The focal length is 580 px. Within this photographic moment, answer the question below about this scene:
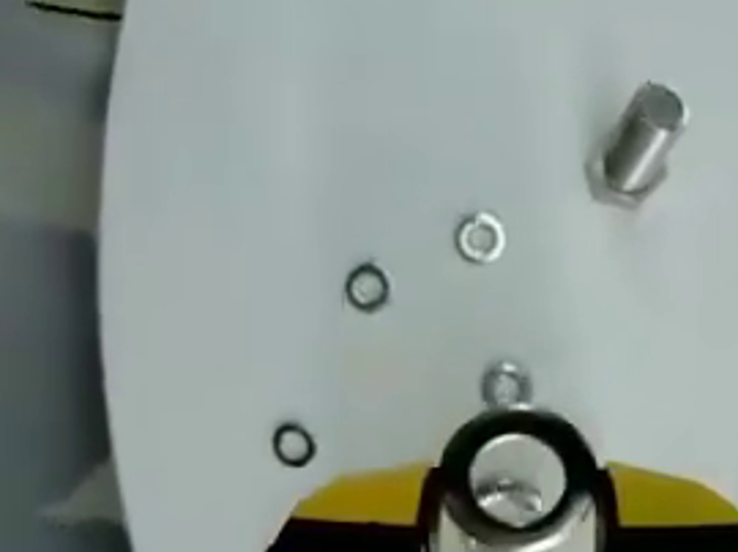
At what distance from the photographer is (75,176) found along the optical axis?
28.5 centimetres

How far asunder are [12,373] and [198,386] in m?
0.104

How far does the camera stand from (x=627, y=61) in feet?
0.725

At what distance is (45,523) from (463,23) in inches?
12.47

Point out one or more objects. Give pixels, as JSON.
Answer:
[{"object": "large ring washer", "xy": [509, 471]}]

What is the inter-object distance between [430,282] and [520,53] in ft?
0.353

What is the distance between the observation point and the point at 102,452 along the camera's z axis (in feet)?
0.882

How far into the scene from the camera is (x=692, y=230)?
0.206 m

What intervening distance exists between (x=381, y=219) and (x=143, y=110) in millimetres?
142

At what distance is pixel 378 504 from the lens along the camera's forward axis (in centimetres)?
9.1

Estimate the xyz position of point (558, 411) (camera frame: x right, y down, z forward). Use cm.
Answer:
(7.1, 5.3, 21.1)

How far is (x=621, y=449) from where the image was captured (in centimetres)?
20.2

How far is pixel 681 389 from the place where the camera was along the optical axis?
20.0cm

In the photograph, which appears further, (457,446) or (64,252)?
(64,252)

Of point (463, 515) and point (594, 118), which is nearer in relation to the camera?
point (463, 515)

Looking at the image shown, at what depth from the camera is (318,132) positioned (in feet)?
0.817

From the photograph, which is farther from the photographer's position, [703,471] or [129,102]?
[129,102]

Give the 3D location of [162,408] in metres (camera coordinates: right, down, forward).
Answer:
(-0.096, 0.061, 0.251)
